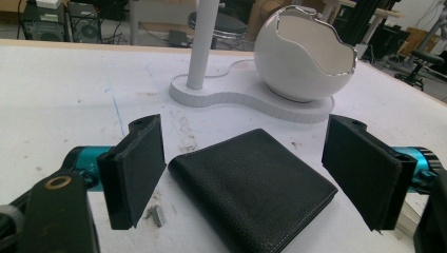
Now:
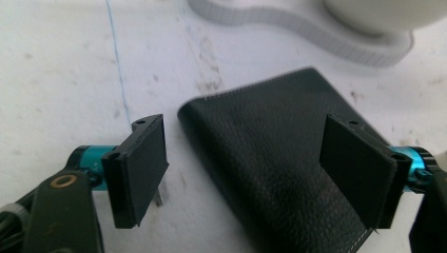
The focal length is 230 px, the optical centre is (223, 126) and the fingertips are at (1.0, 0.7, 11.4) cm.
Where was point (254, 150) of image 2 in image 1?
[220, 183]
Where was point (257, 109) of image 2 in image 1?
[221, 158]
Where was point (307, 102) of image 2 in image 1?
[256, 152]
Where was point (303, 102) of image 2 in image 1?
[253, 152]
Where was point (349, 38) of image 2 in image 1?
[286, 106]
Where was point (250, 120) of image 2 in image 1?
[216, 165]
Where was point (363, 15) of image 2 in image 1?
[290, 91]
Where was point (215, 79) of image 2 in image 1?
[192, 143]
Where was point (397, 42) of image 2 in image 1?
[322, 105]
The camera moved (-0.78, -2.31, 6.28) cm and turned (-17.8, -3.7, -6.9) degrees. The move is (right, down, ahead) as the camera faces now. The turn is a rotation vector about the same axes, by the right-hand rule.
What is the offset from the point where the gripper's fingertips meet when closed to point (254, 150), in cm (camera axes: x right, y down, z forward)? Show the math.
Same point in image 1: (220, 183)
Lens distortion: small
With the camera's turn undone = (220, 183) rotated by (17.8, 3.7, 6.9) degrees = (232, 111)
Parallax in y = 111 - 150 = -39 px
Pixels from centre = 111 - 126 = -15 px
Depth = (focal length · move down - pixels from centre · move ahead) / parallax = (230 · (-2.31) - (-15) · 6.28) / (-39) = (-531.3 - (-94.2)) / (-39) = -437.1 / (-39) = 11.2 cm
Right of the camera = (x - centre x) · depth / focal length = (254 - 223) · 11.2 / 230 = 1.5 cm
Down from the camera = (y - centre y) · depth / focal length = (150 - 126) · 11.2 / 230 = 1.2 cm
From the fingertips = (right, down, depth) - fingertips = (1.5, 1.2, 11.2) - (1.0, 0.7, 11.4) = (0.5, 0.5, -0.2) cm
Between the fingers? yes
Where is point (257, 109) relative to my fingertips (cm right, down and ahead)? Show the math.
Same point in image 1: (221, 158)
Lens distortion: small
With the camera's turn undone = (221, 158) rotated by (17.8, 3.7, 6.9) degrees = (236, 87)
Parallax in y = 87 - 109 = -22 px
Pixels from centre = 87 - 126 = -39 px
Depth = (focal length · move down - pixels from centre · move ahead) / parallax = (230 · (-2.31) - (-39) · 6.28) / (-22) = (-531.3 - (-244.92)) / (-22) = -286.38 / (-22) = 13.0 cm
Right of the camera = (x - centre x) · depth / focal length = (257 - 223) · 13.0 / 230 = 1.9 cm
Down from the camera = (y - centre y) · depth / focal length = (109 - 126) · 13.0 / 230 = -1.0 cm
From the fingertips = (right, down, depth) - fingertips = (1.9, -1.0, 13.0) - (1.0, 0.7, 11.4) = (0.9, -1.7, 1.6) cm
Between the fingers? no
